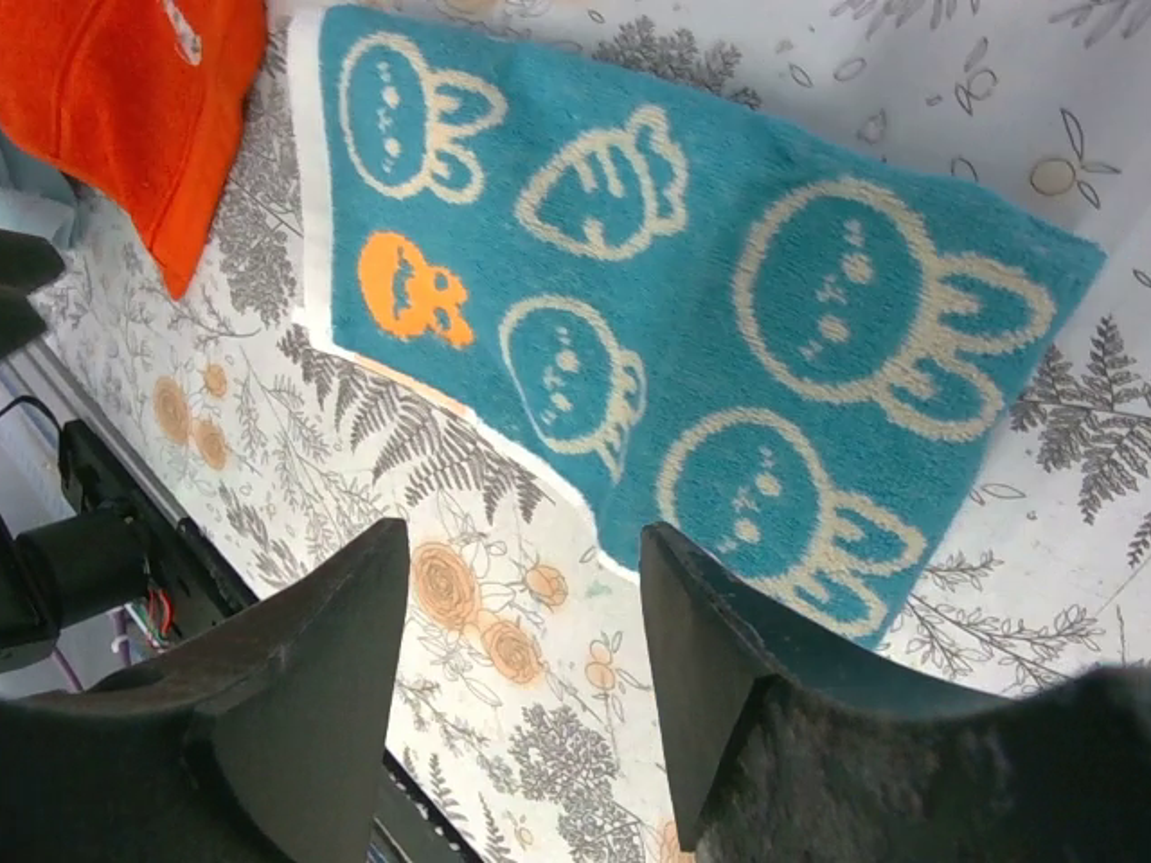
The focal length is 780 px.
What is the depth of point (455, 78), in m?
0.232
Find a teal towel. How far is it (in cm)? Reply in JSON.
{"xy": [734, 313], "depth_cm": 19.5}
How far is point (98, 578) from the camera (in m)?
0.455
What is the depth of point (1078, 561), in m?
0.187
